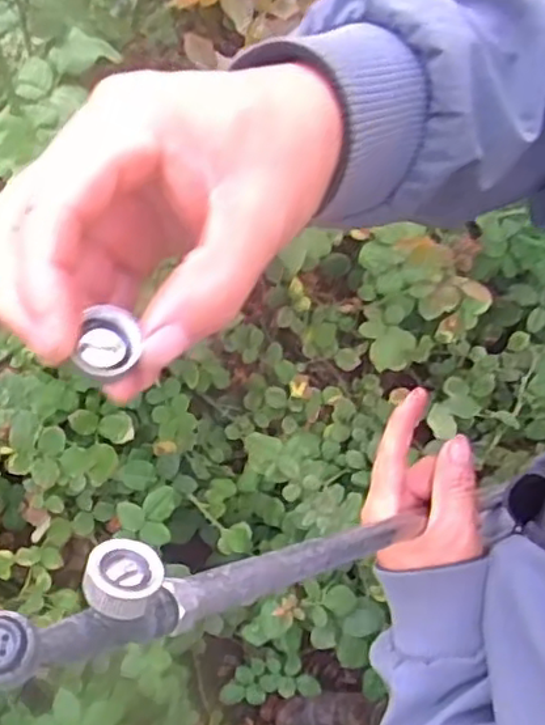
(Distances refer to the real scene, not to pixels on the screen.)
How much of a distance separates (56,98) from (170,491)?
0.53 metres

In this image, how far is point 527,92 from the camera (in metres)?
0.34

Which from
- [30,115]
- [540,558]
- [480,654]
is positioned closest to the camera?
[540,558]

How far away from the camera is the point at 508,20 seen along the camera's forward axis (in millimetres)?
349

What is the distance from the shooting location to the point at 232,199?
23.9 centimetres

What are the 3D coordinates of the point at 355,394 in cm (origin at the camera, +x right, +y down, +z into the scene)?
(12.2, 5.0, 115.4)

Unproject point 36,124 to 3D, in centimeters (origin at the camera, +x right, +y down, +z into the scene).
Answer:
(-17.3, -17.1, 56.7)

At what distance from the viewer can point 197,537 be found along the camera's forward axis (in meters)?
1.13

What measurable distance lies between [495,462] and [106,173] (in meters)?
0.99

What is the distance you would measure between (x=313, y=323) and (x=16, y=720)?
0.66 m

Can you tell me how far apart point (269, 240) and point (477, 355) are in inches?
35.49

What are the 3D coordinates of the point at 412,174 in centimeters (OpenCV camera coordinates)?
(5.4, -7.2, 32.1)

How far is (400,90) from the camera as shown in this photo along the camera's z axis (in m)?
0.31

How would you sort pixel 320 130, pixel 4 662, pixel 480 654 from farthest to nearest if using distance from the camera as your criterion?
1. pixel 480 654
2. pixel 320 130
3. pixel 4 662

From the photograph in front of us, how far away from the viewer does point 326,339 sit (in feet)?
3.67

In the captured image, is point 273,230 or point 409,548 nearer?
point 273,230

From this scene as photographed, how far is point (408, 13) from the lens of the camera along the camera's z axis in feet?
0.99

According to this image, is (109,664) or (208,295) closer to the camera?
(208,295)

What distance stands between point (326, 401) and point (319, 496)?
22.8 centimetres

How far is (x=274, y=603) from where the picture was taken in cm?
96.4

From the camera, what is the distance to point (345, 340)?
44.26 inches

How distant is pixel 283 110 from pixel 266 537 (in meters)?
0.92

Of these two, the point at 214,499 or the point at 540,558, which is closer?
the point at 540,558
